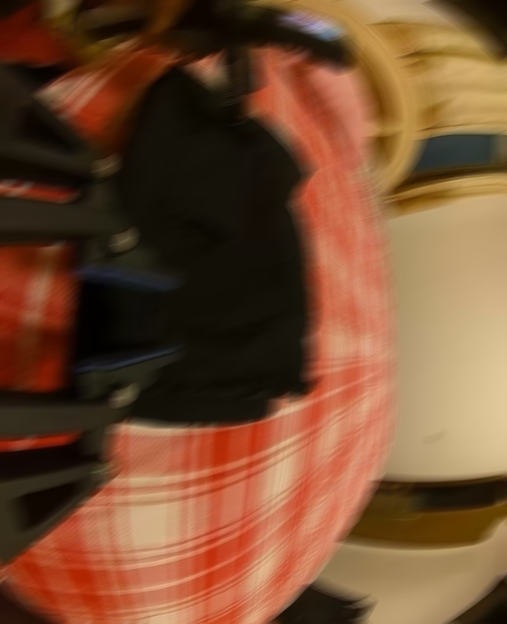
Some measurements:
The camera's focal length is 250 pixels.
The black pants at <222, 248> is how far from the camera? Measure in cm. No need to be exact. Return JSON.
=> {"answer_cm": 16}
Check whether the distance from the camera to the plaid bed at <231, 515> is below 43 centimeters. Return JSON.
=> {"answer": true}
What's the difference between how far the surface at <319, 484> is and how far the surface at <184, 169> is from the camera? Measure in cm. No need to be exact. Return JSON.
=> {"answer_cm": 19}
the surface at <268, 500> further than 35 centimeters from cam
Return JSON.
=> {"answer": false}
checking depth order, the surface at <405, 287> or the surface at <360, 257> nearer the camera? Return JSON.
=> {"answer": "surface at <360, 257>"}
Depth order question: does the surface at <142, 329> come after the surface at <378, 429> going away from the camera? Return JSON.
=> {"answer": false}
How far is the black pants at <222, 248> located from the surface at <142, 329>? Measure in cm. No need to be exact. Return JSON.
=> {"answer_cm": 8}
